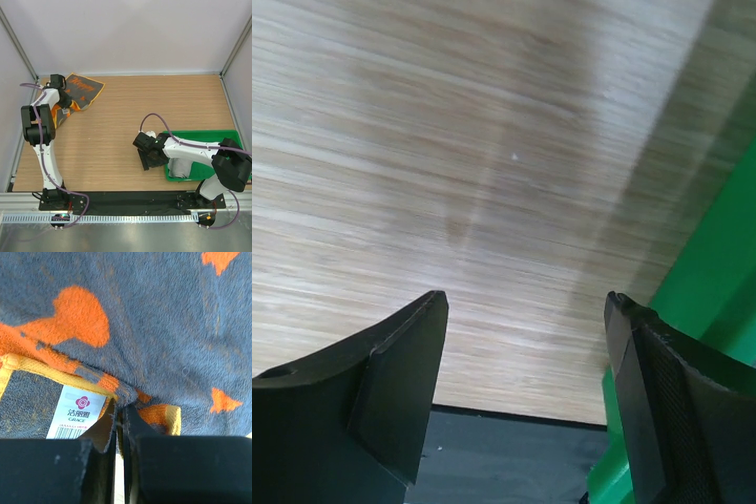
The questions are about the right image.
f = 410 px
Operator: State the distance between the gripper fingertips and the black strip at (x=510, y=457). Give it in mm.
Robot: The gap is 147 millimeters.
